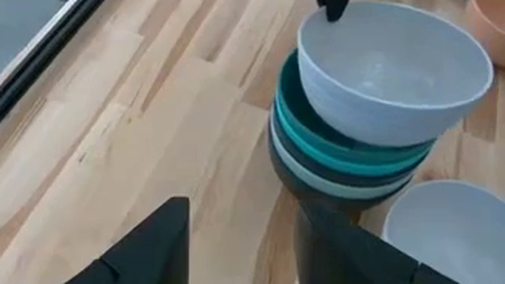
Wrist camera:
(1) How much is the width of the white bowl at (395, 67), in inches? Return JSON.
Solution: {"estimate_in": 5.7}
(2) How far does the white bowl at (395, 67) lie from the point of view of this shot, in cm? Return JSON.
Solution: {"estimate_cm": 44.7}
